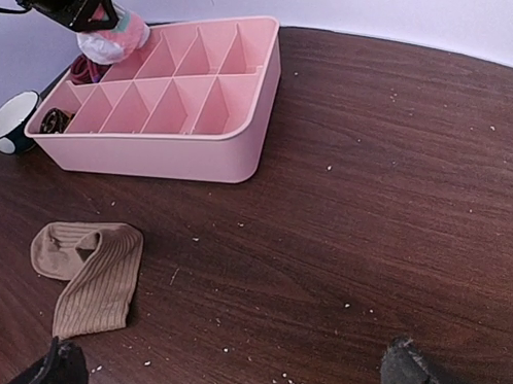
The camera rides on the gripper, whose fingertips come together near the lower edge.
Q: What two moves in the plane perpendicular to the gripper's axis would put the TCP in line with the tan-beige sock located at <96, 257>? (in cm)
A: Left by 12.0 cm and down by 9.7 cm
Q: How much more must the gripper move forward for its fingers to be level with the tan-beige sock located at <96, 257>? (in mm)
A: 180 mm
